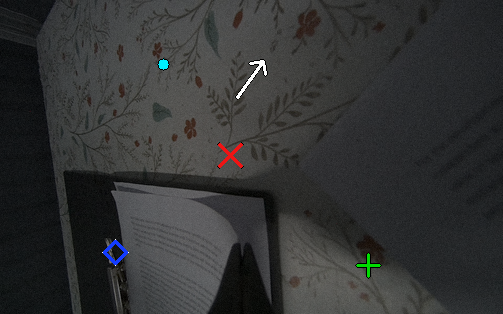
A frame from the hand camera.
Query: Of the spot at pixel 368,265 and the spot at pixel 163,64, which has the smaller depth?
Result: The spot at pixel 368,265
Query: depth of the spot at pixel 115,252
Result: 24.0 cm
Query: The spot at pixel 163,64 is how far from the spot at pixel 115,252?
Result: 24.0 cm
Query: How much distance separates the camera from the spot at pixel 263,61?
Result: 10.9 cm
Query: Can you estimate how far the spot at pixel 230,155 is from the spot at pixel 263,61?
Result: 6.4 cm
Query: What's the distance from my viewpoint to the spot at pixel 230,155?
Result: 13.1 cm
